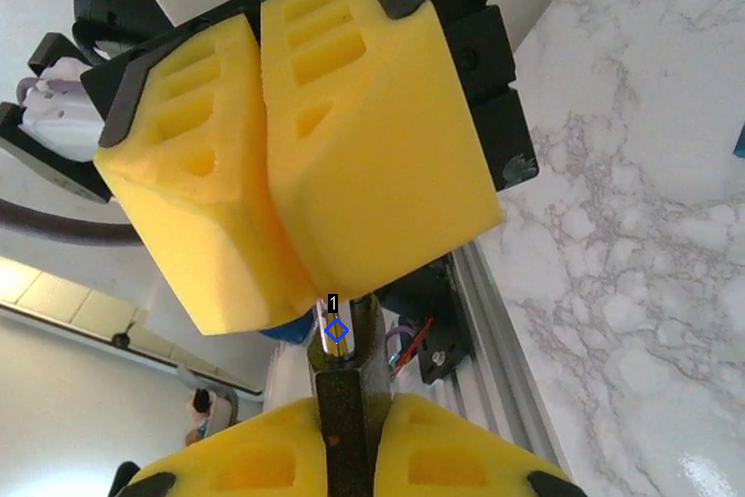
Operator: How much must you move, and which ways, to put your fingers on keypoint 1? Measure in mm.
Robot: left 2, up 27, back 8
